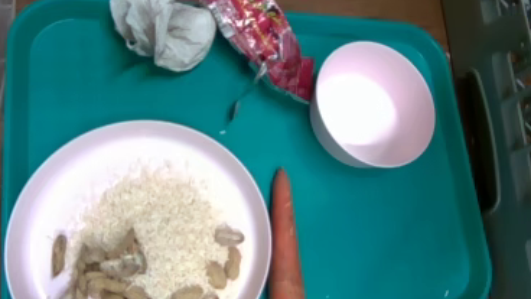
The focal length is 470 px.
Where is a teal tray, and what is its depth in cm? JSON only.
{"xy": [396, 262], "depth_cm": 44.0}
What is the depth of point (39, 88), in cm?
36.4
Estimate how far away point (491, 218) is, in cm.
47.5
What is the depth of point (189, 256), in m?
0.360
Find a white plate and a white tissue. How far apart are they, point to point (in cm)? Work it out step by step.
White plate: pixel (120, 146), depth ≈ 36.2 cm
White tissue: pixel (168, 28), depth ≈ 37.2 cm
Difference across the image ≈ 10.0 cm
Depth difference = 37.2 - 36.2 = 1.0 cm
Straight-line distance = √(difference across the image² + depth difference²) = √(10.0² + 1.0²) = 10.0 cm
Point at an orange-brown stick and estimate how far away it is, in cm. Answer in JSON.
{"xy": [286, 282], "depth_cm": 37.2}
